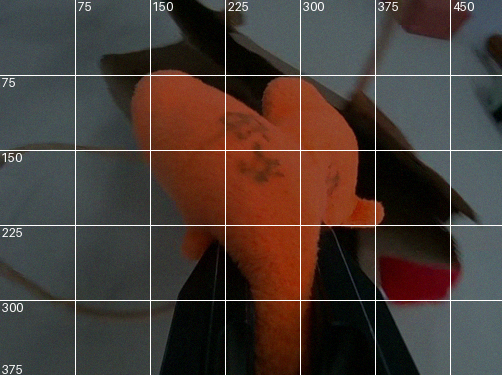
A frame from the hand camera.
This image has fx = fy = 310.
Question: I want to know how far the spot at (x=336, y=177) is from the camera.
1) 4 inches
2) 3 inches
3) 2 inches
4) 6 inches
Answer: 1) 4 inches

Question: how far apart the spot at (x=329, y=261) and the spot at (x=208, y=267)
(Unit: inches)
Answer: 1 inch

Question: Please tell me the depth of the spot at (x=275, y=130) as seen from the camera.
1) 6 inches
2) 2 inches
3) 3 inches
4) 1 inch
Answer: 3) 3 inches

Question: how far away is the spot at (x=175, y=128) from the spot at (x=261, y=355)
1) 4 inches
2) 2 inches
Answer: 2) 2 inches

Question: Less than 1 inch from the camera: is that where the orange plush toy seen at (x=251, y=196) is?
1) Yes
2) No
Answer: 2) No

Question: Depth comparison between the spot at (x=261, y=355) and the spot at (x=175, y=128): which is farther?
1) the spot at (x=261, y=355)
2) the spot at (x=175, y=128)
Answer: 2) the spot at (x=175, y=128)

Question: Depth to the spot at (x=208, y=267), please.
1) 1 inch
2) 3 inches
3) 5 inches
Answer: 2) 3 inches

